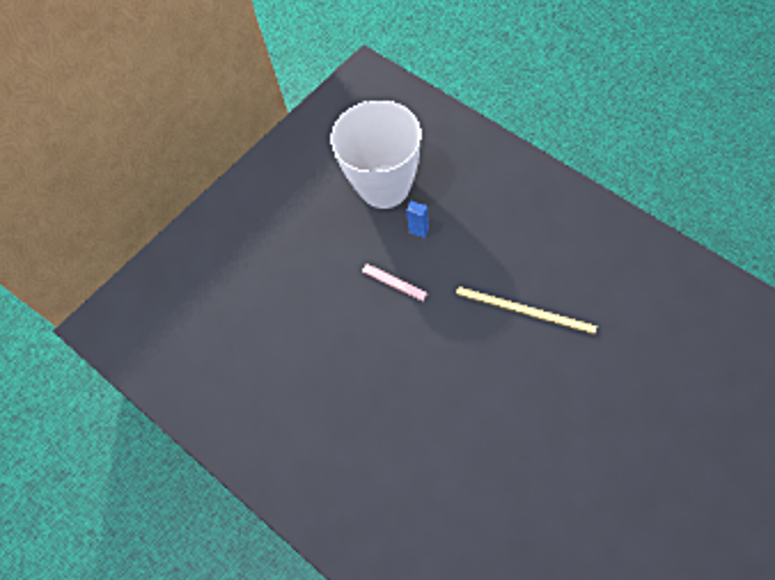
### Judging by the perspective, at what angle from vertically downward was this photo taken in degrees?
28°

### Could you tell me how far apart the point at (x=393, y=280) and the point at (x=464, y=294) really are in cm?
8.4 cm

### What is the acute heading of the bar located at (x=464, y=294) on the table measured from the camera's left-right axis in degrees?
21°

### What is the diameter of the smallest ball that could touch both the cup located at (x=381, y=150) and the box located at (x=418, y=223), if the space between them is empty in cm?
2.1 cm

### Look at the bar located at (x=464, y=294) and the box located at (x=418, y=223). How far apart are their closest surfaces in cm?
7.9 cm

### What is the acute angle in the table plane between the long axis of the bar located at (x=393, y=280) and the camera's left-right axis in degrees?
31°

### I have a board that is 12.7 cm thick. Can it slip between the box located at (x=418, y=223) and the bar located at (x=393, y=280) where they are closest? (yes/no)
no

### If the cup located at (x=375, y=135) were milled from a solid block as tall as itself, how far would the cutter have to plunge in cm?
9.6 cm

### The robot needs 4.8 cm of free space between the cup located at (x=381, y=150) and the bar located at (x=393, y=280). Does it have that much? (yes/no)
yes

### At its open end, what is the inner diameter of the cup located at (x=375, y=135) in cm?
9.7 cm

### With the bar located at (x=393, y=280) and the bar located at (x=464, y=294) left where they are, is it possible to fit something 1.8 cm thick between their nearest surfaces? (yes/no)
yes

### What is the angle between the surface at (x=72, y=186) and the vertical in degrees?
0°

